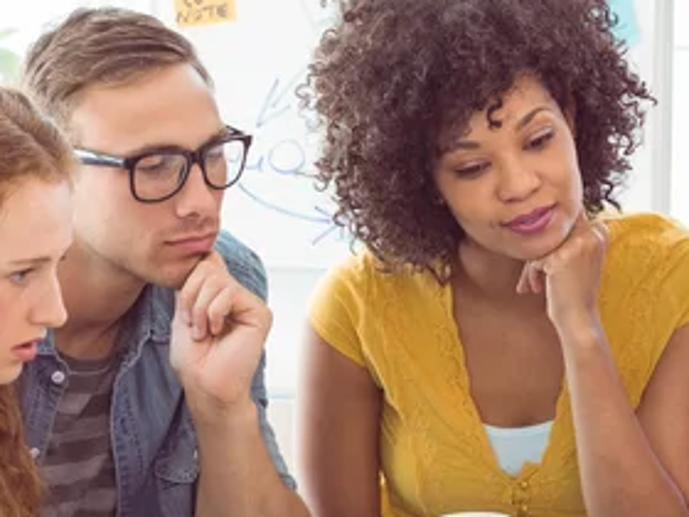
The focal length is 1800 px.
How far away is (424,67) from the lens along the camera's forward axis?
2059mm

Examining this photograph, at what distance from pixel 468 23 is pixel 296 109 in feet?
3.39

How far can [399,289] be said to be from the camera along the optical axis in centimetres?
218

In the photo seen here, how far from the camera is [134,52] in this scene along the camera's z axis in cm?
191

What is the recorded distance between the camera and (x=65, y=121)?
1.90m

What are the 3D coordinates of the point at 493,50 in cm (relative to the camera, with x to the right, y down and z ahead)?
(17, -24, 205)

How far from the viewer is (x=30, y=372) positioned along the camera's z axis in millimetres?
1935

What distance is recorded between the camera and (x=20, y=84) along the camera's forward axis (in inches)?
78.9

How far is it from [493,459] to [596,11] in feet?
2.01

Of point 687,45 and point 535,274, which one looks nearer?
point 535,274

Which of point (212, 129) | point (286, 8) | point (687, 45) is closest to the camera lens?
point (212, 129)

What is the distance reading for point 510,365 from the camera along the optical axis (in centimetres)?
215

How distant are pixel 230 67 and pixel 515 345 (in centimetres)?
110

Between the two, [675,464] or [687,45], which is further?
[687,45]

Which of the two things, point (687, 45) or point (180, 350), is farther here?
point (687, 45)

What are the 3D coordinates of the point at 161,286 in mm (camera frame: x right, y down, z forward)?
(-206, 32, 2021)

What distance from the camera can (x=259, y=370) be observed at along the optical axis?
86.2 inches

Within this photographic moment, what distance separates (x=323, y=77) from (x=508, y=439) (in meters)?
0.50

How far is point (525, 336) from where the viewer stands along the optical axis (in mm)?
2154

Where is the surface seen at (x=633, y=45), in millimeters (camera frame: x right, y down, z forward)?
(487, -359, 3026)

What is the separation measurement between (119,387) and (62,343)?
0.08 metres

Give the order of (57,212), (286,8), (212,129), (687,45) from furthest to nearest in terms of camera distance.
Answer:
(687,45)
(286,8)
(212,129)
(57,212)

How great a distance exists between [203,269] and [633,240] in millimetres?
554
